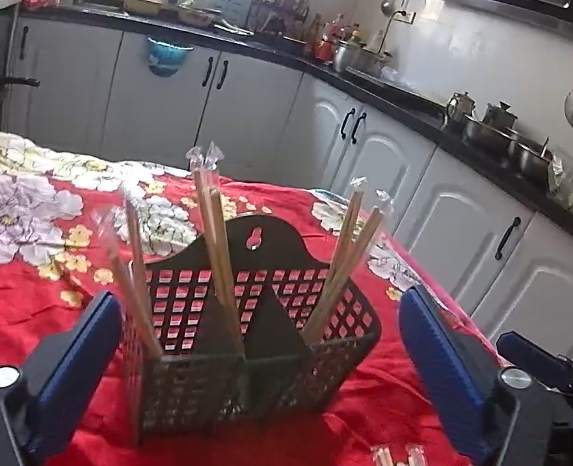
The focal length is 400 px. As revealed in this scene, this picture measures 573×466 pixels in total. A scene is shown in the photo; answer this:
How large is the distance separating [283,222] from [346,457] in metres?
0.21

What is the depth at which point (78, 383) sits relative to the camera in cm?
8.3

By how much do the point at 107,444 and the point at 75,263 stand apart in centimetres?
20.7

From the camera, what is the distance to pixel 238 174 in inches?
73.73

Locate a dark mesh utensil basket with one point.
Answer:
(255, 366)

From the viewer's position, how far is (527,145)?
3.765ft

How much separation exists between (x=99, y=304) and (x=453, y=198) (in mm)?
1136

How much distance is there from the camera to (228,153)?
69.90 inches

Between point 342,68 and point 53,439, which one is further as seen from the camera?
point 342,68

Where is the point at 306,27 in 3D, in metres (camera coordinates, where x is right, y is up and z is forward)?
(0.124, 1.129, 2.014)

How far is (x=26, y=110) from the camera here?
49.15 inches

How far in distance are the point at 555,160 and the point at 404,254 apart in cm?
53.2

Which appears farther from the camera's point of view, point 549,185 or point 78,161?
point 549,185

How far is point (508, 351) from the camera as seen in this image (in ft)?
0.74

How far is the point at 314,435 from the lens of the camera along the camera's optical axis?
31.3 centimetres

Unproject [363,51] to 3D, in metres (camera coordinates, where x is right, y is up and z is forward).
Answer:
(0.358, 0.806, 1.648)

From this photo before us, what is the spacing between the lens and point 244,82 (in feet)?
5.27

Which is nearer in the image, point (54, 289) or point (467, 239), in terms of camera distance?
point (54, 289)
